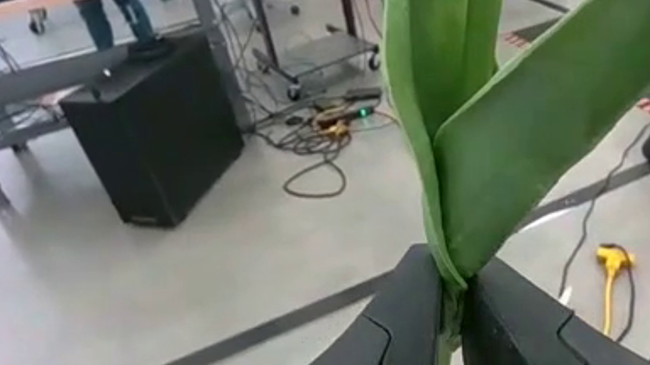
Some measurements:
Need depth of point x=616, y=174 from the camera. Somewhere near 192.9 centimeters.
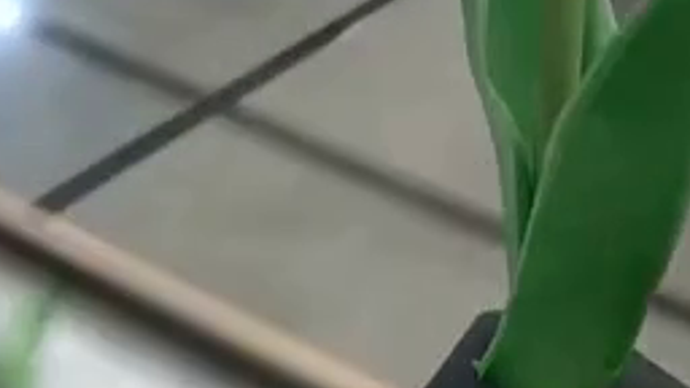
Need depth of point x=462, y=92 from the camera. Somewhere near 235.7 centimeters.
